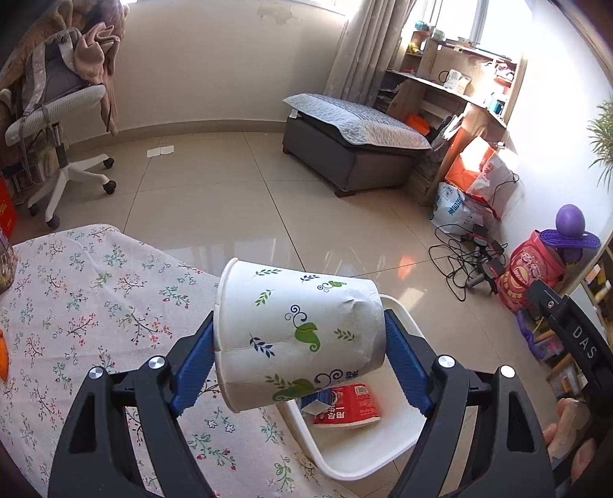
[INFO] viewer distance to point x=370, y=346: 102 millimeters
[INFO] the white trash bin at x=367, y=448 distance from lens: 288 millimeters
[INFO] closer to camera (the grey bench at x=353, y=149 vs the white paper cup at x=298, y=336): the white paper cup
